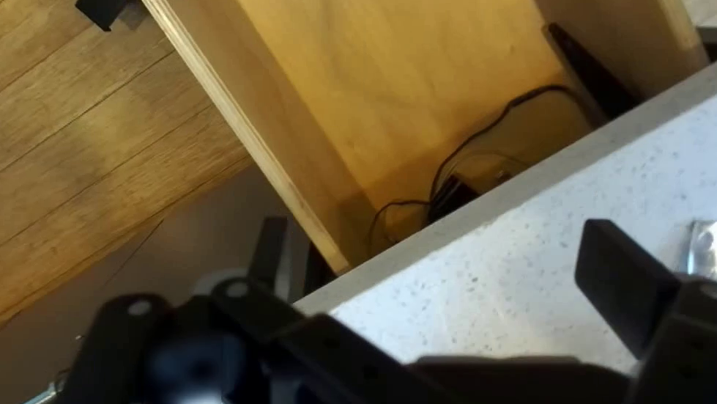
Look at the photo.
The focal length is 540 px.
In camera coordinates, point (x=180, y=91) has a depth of 123 centimeters.
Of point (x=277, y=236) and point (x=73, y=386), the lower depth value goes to point (x=73, y=386).
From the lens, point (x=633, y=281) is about 14 centimeters away.
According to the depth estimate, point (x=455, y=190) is 43 centimeters from the camera.
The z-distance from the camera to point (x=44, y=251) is 132 centimeters.
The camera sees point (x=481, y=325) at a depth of 31 centimeters.
